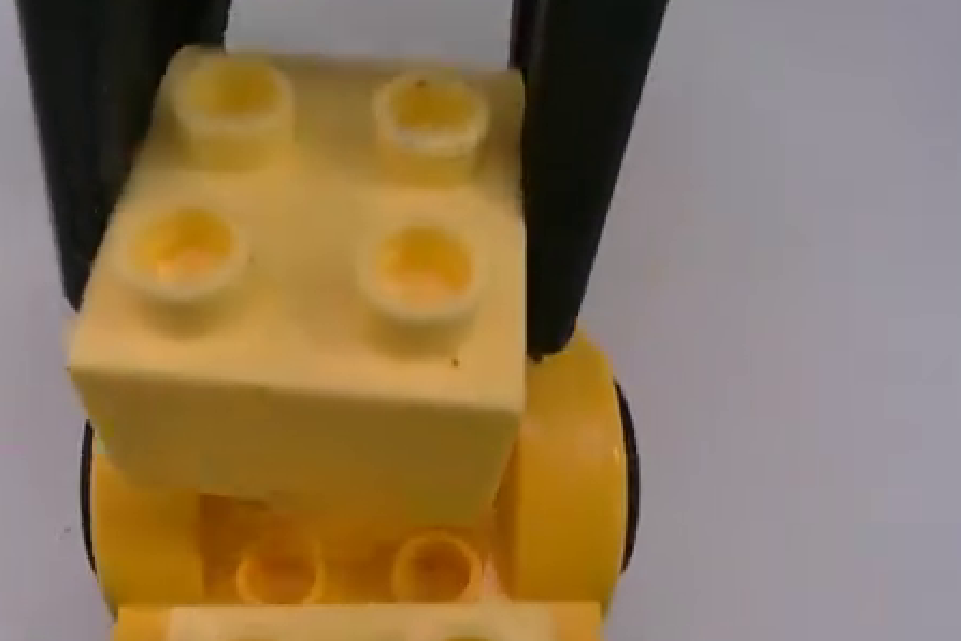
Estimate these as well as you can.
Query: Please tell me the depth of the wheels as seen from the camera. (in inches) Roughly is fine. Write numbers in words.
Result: Three inches.
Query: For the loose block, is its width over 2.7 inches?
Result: No.
